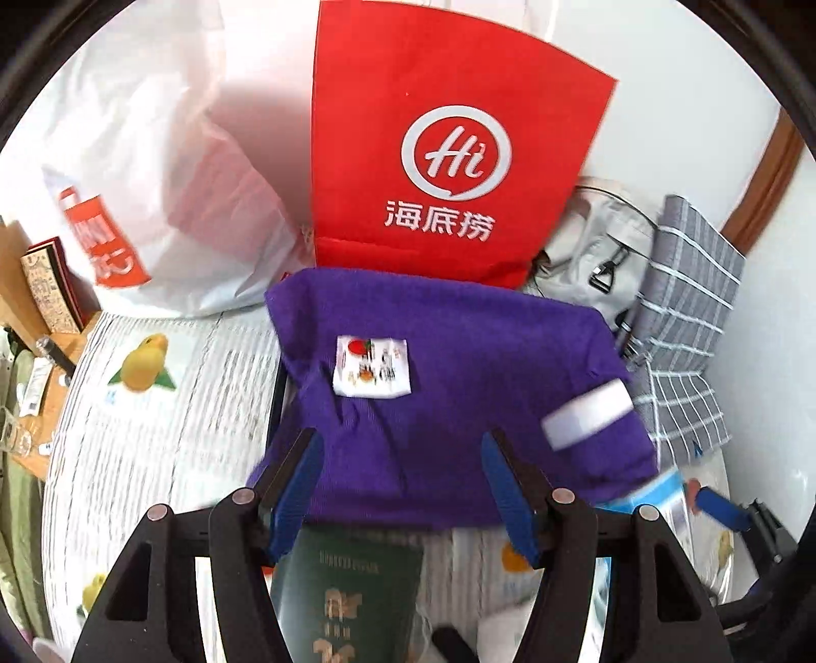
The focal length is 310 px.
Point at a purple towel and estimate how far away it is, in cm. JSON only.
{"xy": [500, 357], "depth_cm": 29.4}
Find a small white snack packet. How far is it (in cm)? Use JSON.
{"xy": [370, 366], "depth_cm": 25.4}
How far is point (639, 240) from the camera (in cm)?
25.8
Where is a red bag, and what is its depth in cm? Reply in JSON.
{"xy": [454, 130], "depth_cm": 18.5}
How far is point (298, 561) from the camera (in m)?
0.131
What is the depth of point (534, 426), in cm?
25.5
